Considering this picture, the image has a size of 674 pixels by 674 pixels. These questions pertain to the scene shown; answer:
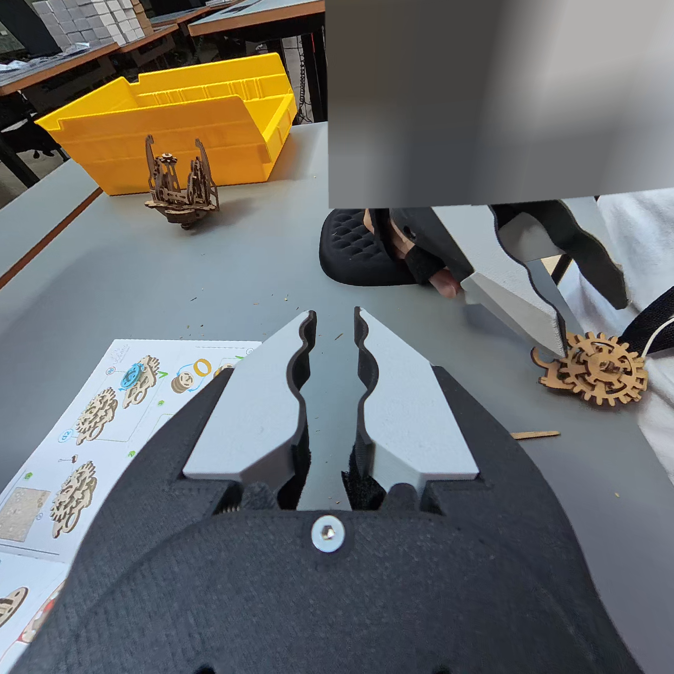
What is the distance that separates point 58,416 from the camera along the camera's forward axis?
21.6 centimetres

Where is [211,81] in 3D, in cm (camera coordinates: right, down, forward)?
(-21.0, -42.6, 47.3)

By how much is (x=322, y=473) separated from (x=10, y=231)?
581 millimetres

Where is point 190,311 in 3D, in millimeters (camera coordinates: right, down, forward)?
(-139, -24, 268)

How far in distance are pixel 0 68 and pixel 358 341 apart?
9.958ft

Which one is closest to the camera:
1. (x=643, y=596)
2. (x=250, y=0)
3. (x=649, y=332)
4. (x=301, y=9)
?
(x=643, y=596)

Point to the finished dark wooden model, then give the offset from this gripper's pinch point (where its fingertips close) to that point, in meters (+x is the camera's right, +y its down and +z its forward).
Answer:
(178, 192), offset (-0.179, -0.149, 0.167)

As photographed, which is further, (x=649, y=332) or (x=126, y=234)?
(x=126, y=234)

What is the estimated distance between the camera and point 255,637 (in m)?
0.040

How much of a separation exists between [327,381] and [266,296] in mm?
111

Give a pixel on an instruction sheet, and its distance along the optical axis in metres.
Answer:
[109,419], 0.208 metres

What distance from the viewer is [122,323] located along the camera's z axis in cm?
27.0

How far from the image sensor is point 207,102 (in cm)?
32.6

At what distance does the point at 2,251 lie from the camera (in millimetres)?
381

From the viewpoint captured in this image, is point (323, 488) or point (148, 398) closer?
point (323, 488)

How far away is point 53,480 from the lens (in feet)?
0.599

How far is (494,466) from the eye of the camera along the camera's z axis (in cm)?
6.5

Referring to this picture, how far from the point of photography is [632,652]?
11.6 centimetres

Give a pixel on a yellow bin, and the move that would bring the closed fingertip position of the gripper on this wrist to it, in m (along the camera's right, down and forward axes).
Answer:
(175, 120), offset (-0.197, -0.250, 0.192)

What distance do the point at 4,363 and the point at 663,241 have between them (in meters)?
0.528

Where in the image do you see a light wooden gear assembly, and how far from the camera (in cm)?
(598, 372), 16.5 cm

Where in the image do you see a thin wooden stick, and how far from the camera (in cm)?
[534,434], 16.7 cm
